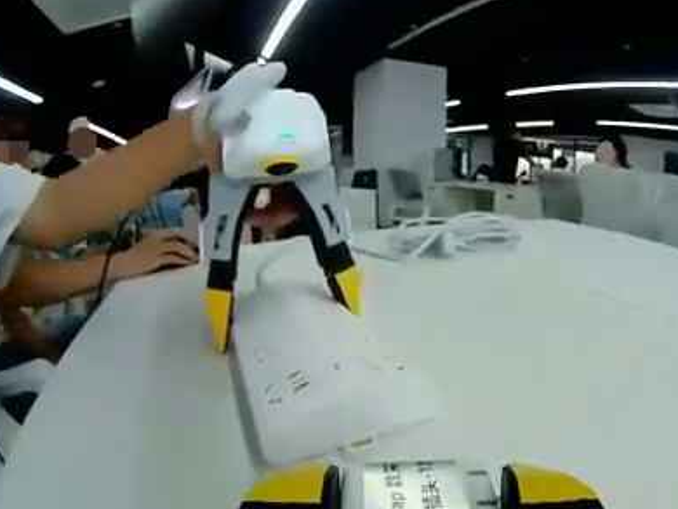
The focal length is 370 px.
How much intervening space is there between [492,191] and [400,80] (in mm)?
2176

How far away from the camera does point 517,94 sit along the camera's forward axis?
15.315 feet

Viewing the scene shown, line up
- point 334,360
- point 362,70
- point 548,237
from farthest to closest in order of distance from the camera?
point 362,70 → point 548,237 → point 334,360

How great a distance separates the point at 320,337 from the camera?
0.714 feet

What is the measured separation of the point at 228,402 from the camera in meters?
0.21

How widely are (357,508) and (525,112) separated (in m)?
5.81

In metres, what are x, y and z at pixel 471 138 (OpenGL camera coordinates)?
(1.880, 1.796, -5.041)

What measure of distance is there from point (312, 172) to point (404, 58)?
5222 mm

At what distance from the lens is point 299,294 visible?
303 mm

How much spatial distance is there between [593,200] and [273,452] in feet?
4.43

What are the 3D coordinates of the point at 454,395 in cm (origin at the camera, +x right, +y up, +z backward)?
(6.5, -8.1, -19.3)

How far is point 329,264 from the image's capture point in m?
0.29

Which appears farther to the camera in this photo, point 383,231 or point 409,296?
point 383,231

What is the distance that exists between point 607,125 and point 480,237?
5.10 meters

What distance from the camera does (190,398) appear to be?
21.2 cm

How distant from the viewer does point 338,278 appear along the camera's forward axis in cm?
28.7

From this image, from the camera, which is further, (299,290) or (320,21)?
(320,21)

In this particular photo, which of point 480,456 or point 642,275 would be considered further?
point 642,275

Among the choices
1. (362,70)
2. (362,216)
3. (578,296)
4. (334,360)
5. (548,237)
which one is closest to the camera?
(334,360)

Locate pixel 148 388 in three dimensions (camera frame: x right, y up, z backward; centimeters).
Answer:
(-14.1, -8.7, -22.6)

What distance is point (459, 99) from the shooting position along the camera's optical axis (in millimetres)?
5201

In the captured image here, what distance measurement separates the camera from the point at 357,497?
0.285 ft

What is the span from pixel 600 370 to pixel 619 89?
5218 millimetres
